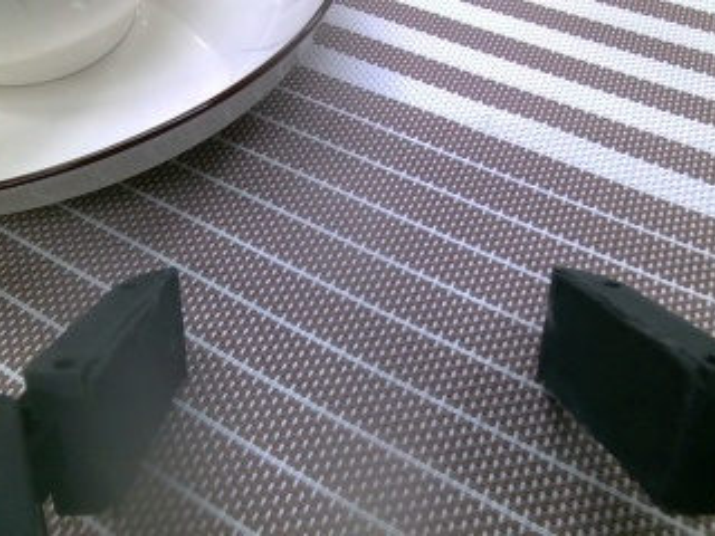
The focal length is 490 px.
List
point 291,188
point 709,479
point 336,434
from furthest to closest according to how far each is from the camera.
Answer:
point 291,188
point 336,434
point 709,479

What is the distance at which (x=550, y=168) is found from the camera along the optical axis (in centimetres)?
13.4

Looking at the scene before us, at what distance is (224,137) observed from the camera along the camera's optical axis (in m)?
0.13

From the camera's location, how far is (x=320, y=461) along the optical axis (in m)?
0.09

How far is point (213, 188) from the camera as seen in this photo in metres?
0.12

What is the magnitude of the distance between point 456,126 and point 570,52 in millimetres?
52

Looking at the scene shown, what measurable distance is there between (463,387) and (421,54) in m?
0.11

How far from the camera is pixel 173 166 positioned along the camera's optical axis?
0.13 meters

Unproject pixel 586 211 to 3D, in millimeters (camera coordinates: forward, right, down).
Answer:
(128, 58, -15)

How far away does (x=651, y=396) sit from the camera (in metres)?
0.07

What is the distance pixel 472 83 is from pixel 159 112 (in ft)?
0.30

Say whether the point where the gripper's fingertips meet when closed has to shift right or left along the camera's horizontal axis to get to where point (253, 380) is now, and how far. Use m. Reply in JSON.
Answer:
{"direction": "left", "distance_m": 0.022}

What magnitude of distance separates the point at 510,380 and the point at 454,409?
1.4 centimetres

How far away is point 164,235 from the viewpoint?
116 mm

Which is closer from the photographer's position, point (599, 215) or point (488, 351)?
point (488, 351)

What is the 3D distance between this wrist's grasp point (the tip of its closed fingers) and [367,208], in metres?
0.02

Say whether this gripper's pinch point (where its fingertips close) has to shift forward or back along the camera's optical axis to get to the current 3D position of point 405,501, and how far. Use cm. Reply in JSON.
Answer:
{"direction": "back", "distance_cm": 2.1}

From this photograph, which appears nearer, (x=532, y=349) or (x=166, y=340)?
(x=166, y=340)

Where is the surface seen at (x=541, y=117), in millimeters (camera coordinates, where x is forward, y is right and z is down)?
(144, 53, -44)

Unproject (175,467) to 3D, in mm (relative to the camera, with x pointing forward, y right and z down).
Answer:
(91, -35, 39)

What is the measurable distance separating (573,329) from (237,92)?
0.08 meters

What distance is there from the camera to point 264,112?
5.45 inches

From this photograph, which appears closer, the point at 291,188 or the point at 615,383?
the point at 615,383

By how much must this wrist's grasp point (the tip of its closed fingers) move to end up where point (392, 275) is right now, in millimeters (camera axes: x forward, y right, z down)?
(2, 8, -4)

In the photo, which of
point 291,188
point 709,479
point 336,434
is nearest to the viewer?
point 709,479

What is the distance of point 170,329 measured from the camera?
8.1cm
